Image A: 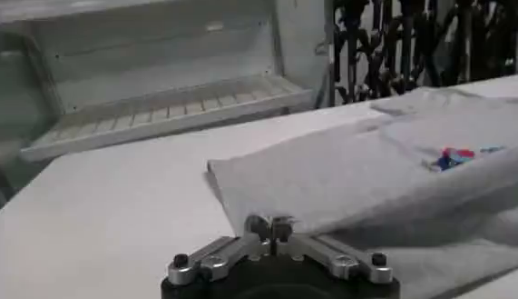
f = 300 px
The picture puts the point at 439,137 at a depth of 18 inches.
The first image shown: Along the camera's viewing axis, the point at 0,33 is 36 inches out.
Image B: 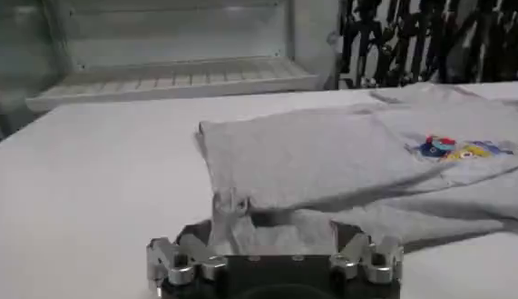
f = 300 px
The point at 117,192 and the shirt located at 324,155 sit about 10 inches from each other.
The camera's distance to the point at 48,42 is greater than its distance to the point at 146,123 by 23 inches.
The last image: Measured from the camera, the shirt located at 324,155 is 15 inches away.
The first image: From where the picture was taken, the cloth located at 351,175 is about 16 inches away.
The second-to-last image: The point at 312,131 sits 21 inches from the camera.
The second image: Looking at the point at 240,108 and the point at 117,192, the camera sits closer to the point at 117,192.
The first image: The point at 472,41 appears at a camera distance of 50 inches.
